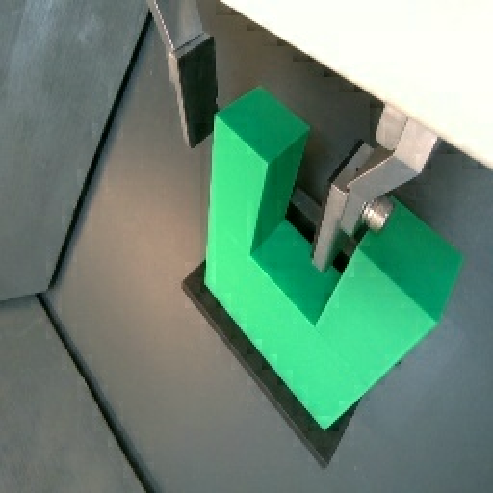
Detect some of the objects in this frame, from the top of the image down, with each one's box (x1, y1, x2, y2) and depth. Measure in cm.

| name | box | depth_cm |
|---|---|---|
| green U-shaped block | [206, 89, 462, 429] | 13.1 |
| black rectangular base plate | [183, 262, 356, 466] | 16.6 |

